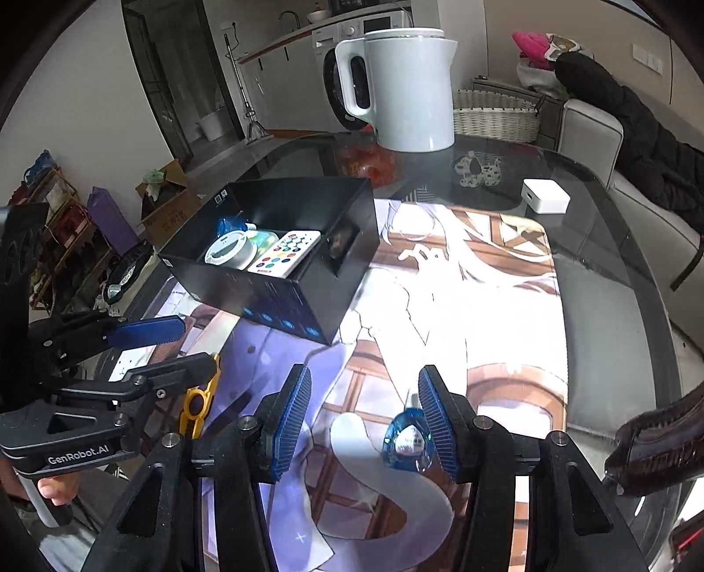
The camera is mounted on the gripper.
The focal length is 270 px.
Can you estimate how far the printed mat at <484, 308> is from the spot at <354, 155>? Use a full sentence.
The actual distance between the spot at <354, 155> and the printed mat at <484, 308> is close to 35.6 cm.
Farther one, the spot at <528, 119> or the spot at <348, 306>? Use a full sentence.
Between the spot at <528, 119> and the spot at <348, 306>, the greater distance from the camera belongs to the spot at <528, 119>.
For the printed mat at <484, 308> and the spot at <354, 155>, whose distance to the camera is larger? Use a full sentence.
Of the printed mat at <484, 308> and the spot at <354, 155>, the one sitting further away is the spot at <354, 155>.
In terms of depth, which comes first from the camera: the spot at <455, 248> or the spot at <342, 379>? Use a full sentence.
Between the spot at <455, 248> and the spot at <342, 379>, the one that comes first in depth is the spot at <342, 379>.
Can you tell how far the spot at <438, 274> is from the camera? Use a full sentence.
The image puts the spot at <438, 274> at a depth of 22.5 cm.
